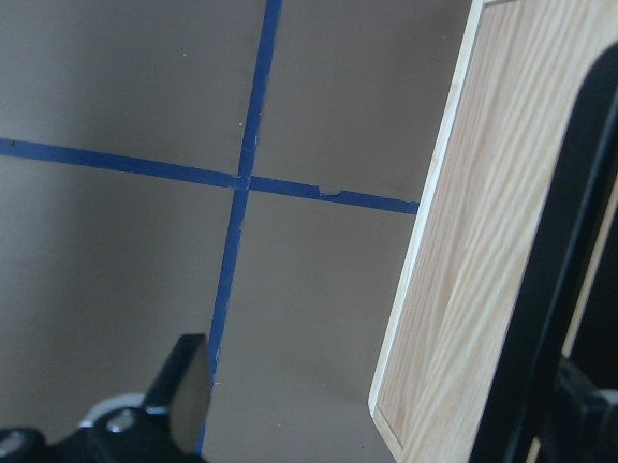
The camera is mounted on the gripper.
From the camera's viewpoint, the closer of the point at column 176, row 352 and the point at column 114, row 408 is the point at column 114, row 408.
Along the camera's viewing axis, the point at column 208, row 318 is 34.9 cm out.
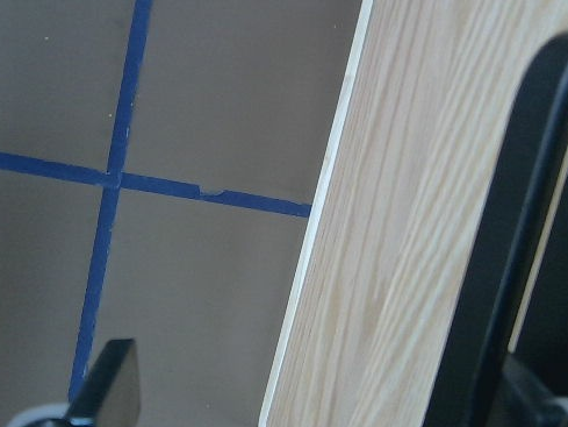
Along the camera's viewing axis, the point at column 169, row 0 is 30.9 cm out.
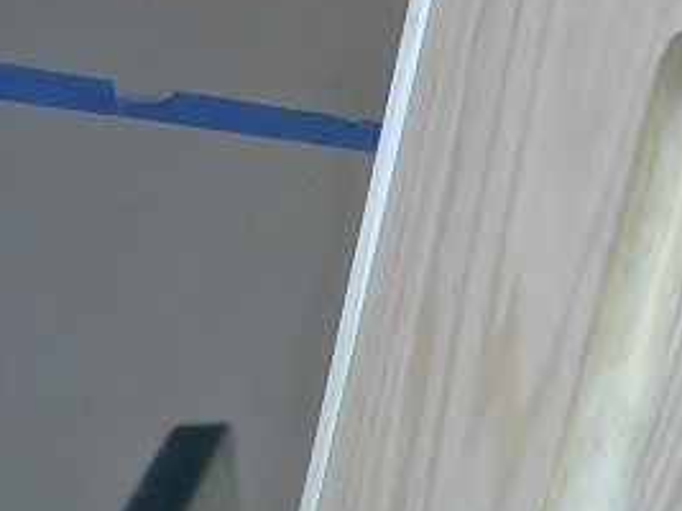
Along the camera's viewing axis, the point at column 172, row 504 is 12.5 cm out.
